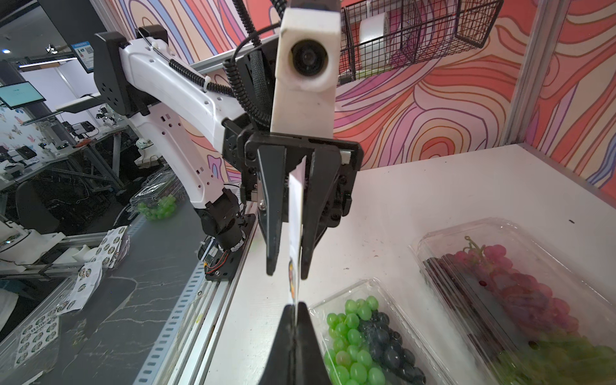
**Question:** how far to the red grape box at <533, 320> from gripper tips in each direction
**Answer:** Right by 0.279 m / down by 0.153 m / forward by 0.106 m

